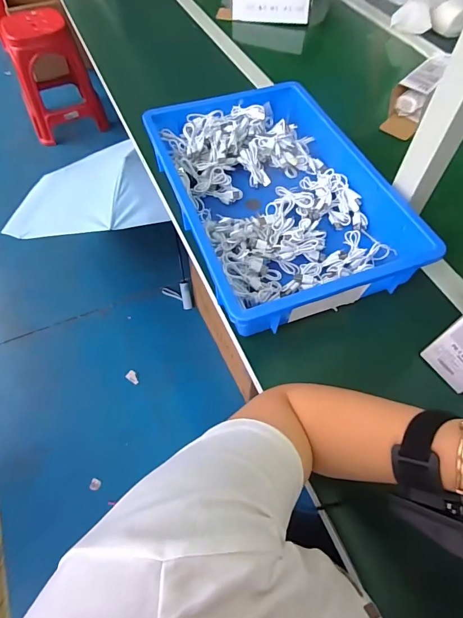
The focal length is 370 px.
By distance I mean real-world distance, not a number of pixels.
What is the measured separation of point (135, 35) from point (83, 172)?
4.849ft

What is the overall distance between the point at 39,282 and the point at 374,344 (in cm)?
141.6

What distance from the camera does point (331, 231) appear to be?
578 millimetres

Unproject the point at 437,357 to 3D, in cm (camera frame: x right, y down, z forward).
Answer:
(24.9, 5.9, 45.1)

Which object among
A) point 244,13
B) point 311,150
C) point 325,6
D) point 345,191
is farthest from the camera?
point 325,6

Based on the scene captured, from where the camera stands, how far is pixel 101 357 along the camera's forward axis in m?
1.452

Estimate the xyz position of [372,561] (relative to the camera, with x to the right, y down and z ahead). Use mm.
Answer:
(139, 250, 369)

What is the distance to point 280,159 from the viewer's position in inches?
25.10

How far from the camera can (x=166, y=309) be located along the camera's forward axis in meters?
1.536

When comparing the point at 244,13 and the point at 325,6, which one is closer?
the point at 244,13

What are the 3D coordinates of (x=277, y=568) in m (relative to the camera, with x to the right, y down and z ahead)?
(0.024, 0.138, 0.199)

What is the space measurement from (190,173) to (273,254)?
0.692 ft

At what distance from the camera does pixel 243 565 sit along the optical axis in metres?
0.180

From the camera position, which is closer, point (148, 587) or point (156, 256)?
point (148, 587)

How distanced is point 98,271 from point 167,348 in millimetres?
433

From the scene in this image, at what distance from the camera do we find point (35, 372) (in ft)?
4.447

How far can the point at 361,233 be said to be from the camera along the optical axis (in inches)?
22.70

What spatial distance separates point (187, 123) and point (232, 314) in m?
0.401

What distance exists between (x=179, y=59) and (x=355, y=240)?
1975 mm

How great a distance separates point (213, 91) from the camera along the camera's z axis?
2113 millimetres

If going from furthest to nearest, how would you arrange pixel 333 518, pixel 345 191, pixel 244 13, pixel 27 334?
1. pixel 27 334
2. pixel 244 13
3. pixel 345 191
4. pixel 333 518

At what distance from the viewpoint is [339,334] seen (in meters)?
0.549

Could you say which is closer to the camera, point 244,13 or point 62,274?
point 244,13
